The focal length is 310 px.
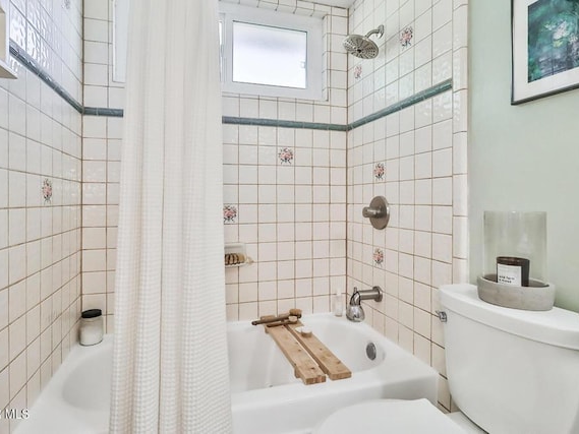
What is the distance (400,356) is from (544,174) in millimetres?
920

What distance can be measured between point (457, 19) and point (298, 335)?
1.56 meters

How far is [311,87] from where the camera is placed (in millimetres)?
1960

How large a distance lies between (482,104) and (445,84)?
0.60ft

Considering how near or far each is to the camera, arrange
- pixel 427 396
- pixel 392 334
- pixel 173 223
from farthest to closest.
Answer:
pixel 392 334, pixel 427 396, pixel 173 223

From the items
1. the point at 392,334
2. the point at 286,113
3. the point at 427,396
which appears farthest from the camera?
the point at 286,113

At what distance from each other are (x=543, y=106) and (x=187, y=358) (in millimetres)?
1248

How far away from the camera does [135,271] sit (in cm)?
89

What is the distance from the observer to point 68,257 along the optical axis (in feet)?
4.46

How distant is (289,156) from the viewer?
72.8 inches

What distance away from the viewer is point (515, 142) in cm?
100

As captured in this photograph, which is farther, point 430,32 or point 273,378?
point 273,378

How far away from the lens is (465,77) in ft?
3.78

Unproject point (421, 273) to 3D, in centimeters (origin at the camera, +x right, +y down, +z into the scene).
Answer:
(57, 24, 135)

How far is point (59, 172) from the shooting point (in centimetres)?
126

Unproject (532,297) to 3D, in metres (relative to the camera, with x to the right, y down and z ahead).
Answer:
(0.62, 0.21, 0.81)

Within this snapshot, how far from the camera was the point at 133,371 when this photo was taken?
0.89 metres

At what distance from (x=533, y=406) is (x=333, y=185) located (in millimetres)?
1387

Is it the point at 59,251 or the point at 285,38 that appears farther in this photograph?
the point at 285,38

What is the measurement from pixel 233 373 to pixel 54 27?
5.89ft

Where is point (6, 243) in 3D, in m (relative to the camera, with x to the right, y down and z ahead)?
(-0.80, 0.07, 0.85)

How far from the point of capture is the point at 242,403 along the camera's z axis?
41.4 inches
